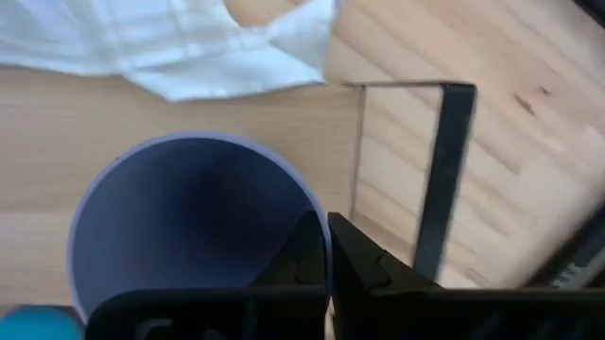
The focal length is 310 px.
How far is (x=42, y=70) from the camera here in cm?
21.4

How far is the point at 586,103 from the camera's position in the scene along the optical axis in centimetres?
28.1

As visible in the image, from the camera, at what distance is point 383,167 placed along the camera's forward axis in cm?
28.8

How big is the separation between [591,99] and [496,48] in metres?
0.106

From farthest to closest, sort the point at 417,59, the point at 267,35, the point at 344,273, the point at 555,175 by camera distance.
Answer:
1. the point at 555,175
2. the point at 417,59
3. the point at 267,35
4. the point at 344,273

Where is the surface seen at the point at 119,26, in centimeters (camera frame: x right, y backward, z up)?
(-10.9, -18.5, 8.8)

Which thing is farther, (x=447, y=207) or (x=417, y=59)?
(x=417, y=59)

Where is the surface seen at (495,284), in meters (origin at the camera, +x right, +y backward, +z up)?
(0.211, -0.330, -0.121)

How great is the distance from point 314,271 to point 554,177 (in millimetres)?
340

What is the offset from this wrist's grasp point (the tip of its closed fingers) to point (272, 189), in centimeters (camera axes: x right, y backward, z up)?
(-2.4, -4.8, 1.0)

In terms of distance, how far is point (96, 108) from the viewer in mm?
225

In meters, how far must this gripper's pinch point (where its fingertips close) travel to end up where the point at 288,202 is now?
0.047

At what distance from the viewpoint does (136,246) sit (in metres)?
0.113

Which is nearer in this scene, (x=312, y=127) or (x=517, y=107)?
(x=312, y=127)

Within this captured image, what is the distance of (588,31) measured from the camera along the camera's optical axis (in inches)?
10.40

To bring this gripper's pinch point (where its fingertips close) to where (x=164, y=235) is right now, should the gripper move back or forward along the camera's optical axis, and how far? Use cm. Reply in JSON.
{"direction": "forward", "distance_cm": 2.0}

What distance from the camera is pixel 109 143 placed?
0.761 feet

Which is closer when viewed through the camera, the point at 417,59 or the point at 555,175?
the point at 417,59

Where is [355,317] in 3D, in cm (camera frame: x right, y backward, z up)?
(1.3, -7.2, -3.4)

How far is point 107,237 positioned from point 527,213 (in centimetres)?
36.0

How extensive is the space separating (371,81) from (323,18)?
0.067 meters

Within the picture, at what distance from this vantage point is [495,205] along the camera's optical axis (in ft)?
0.998

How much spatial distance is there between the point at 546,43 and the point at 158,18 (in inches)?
12.25

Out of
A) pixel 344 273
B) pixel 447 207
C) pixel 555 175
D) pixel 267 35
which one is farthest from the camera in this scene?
pixel 555 175

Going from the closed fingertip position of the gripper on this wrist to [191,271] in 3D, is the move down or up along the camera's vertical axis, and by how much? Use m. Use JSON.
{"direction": "down", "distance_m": 0.023}

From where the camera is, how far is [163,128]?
230mm

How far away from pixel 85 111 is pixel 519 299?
27.0 centimetres
